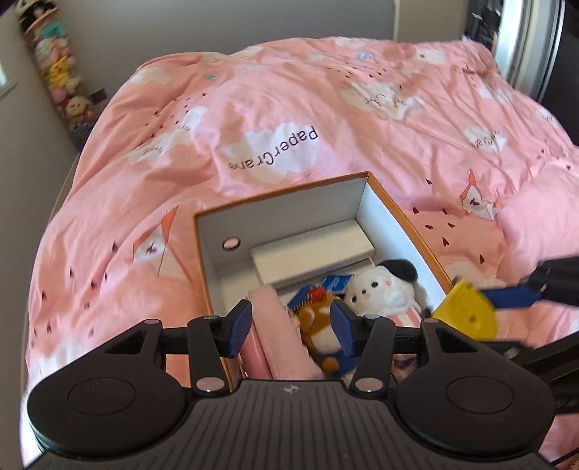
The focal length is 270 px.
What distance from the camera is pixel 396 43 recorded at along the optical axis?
0.805 metres

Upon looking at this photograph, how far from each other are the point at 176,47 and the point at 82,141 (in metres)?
0.968

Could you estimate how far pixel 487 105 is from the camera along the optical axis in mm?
587

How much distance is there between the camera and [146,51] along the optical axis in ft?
4.191

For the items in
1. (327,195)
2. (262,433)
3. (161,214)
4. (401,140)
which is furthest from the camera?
(401,140)

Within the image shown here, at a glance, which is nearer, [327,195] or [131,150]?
[327,195]

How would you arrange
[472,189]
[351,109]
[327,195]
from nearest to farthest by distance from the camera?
[327,195] → [472,189] → [351,109]

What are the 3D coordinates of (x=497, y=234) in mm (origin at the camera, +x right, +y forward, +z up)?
(348, 357, 14)

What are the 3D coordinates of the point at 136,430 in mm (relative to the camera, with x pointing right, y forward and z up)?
(-32, 39, -39)

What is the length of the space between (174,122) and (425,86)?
727 millimetres

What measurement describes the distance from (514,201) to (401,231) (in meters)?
0.274

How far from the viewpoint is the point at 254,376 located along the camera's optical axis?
0.217 meters

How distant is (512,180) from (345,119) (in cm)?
37.8

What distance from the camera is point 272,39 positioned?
1493mm

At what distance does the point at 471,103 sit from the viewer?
601 mm

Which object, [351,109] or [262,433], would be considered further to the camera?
[351,109]

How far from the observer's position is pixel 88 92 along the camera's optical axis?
1.312 metres

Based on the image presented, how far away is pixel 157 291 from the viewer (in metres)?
0.285

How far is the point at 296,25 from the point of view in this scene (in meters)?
1.432

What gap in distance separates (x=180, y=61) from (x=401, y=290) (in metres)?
0.946

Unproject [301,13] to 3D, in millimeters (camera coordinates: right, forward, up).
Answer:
(77, 1363, 1573)
